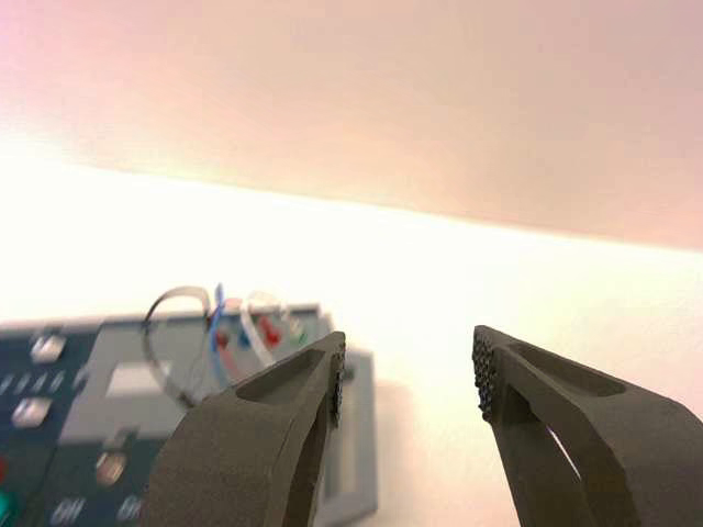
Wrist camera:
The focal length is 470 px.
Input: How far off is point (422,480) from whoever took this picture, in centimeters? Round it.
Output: 40 cm or so.
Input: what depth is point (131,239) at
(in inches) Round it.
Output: 24 in from the camera.
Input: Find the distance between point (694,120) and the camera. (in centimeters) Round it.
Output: Point (694,120) sits about 42 cm away.
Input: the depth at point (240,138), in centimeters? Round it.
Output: Around 59 cm.
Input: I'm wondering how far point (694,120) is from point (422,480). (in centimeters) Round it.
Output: Roughly 42 cm in a straight line.
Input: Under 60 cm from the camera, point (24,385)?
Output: Yes.
